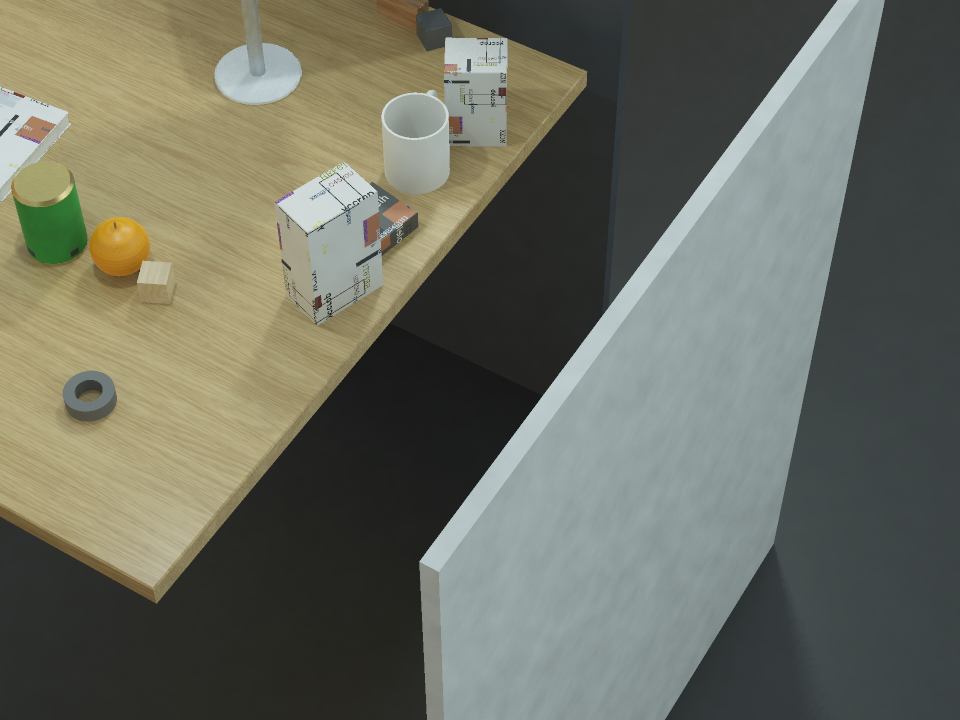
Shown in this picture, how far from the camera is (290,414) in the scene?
88.81 inches

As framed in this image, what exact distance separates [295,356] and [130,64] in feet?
1.822

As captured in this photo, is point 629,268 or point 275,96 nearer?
point 275,96

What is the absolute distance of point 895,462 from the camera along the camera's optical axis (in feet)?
10.674

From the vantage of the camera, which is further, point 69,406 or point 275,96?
point 275,96

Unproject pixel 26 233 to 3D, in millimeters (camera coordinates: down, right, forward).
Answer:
(-151, -543, 2366)

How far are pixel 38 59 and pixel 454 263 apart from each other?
0.837 meters

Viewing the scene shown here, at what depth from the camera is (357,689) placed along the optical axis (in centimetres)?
299.2

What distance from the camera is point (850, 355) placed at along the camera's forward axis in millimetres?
3395

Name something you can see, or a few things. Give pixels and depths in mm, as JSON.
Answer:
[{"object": "block", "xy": [433, 29], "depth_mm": 2608}, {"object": "cube", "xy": [156, 282], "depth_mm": 2335}]

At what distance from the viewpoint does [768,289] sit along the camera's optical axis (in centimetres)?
236.9

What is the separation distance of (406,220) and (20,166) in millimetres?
497

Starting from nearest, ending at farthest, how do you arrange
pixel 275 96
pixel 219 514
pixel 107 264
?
1. pixel 219 514
2. pixel 107 264
3. pixel 275 96

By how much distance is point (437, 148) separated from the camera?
2423mm

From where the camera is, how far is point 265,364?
230.2 centimetres

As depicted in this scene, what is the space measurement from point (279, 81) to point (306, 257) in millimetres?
423

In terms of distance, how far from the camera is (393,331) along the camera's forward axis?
343.1 centimetres

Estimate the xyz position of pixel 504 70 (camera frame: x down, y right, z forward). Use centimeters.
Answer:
(-35.5, 3.0, 242.6)
